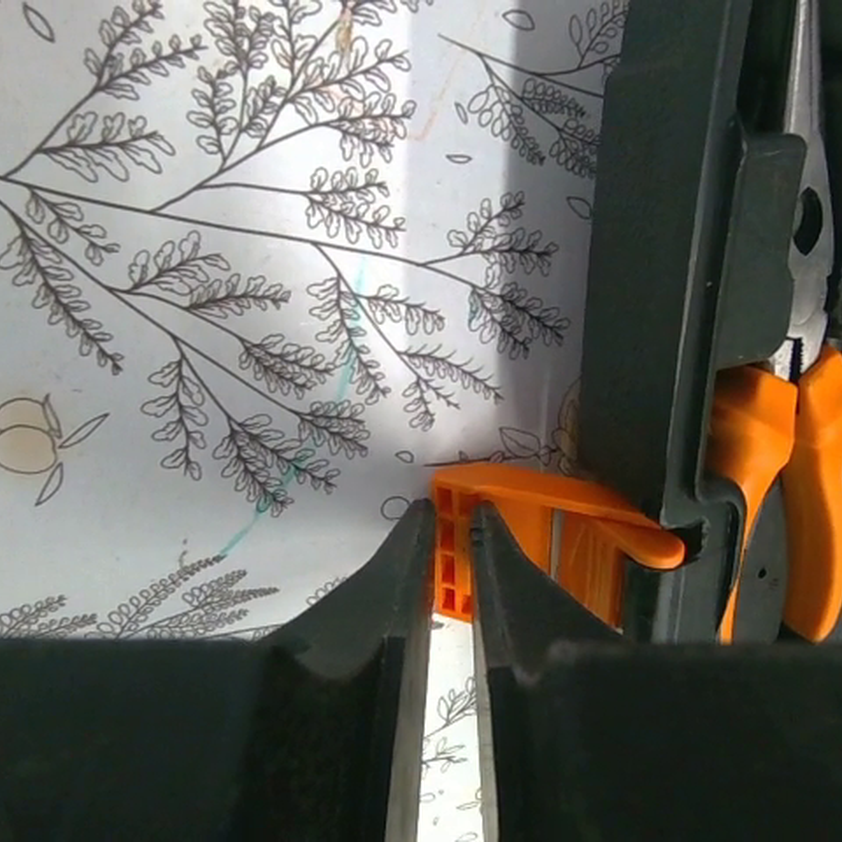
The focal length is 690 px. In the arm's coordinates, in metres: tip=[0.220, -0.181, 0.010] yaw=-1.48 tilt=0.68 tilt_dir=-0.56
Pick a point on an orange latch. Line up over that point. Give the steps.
Orange latch: pixel (600, 530)
Spot straight below the gripper: (443, 509)
Offset right in the picture ≈ 0.022 m
Offset up in the picture ≈ 0.003 m
Picture right, in the arm's axes = (cos(yaw), sin(yaw)) = (cos(-1.48), sin(-1.48)) = (0.091, -0.996)
Picture up, in the arm's axes = (-sin(yaw), cos(yaw)) = (0.996, 0.091)
Move = offset right × picture right + offset up × picture up = 0.022 × (0.091, -0.996) + 0.003 × (0.996, 0.091) = (0.005, -0.022) m
Target = tip + move = (0.220, -0.181) + (0.005, -0.022) = (0.225, -0.203) m
Distance to move = √(0.005² + (-0.022)²) = 0.023 m
Lined up before the move (within 0.02 m)? 0.023 ≥ 0.02, so no
